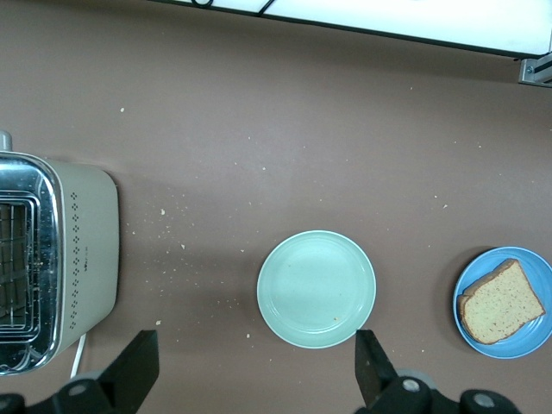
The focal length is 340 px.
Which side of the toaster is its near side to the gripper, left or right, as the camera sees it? right
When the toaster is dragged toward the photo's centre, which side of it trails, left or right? left
